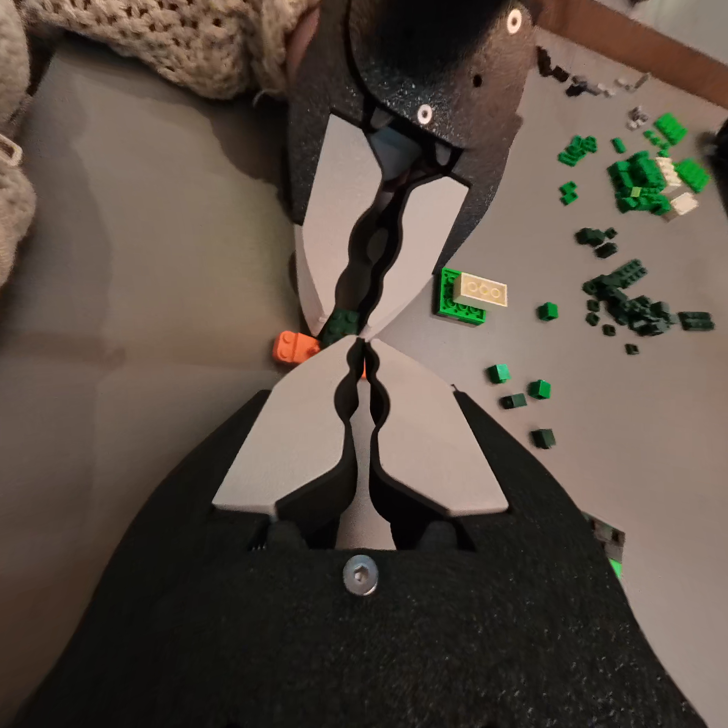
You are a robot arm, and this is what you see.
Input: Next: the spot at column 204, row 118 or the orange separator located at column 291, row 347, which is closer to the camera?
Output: the orange separator located at column 291, row 347
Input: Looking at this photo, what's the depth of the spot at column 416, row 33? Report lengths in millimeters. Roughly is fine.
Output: ~106 millimeters
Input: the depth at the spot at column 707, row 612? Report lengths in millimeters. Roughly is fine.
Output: ~189 millimeters
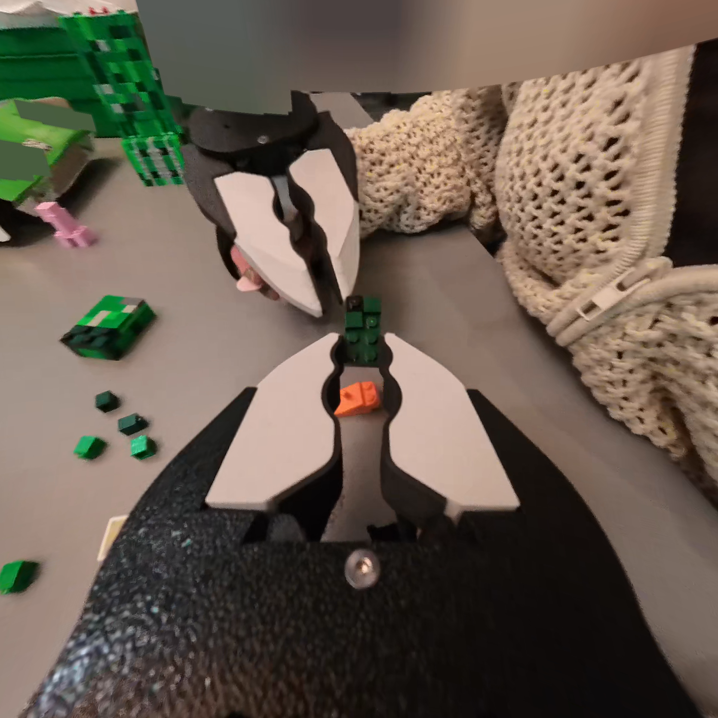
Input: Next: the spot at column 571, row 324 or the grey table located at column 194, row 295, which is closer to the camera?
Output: the spot at column 571, row 324
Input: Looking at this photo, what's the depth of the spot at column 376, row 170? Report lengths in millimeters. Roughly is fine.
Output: ~263 millimeters
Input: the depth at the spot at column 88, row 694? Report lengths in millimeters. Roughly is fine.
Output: ~38 millimeters
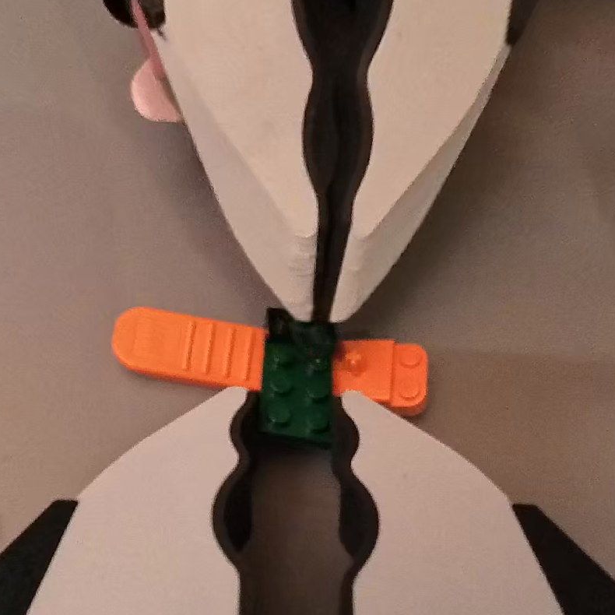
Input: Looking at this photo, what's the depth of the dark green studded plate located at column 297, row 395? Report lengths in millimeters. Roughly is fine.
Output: ~133 millimeters
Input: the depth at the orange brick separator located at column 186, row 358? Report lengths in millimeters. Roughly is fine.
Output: ~141 millimeters
